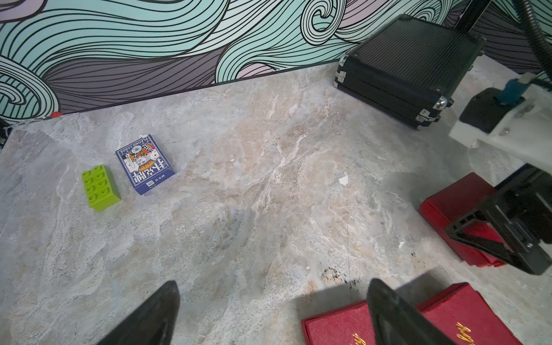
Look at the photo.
[INFO] depth reading for the card pack at column 145, row 164: 30.9cm
[INFO] measured depth of the green brick at column 99, row 188: 28.8cm
[INFO] max dimension of the green brick at column 99, row 188: 6.8cm
